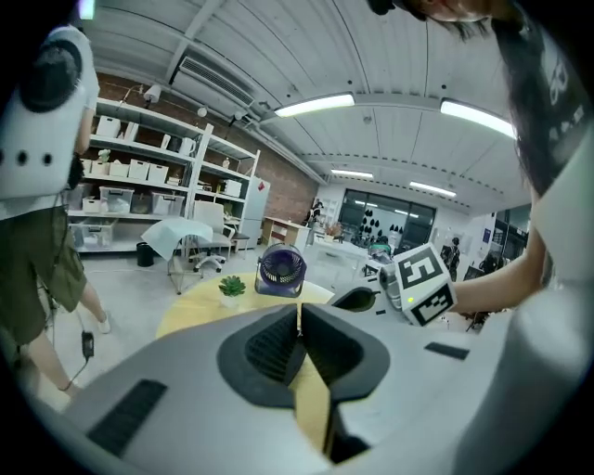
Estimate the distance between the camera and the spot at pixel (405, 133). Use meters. 1.71
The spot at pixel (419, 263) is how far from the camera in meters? 0.15
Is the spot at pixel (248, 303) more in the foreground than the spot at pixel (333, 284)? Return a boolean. True
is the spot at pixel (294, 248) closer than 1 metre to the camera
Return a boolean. True
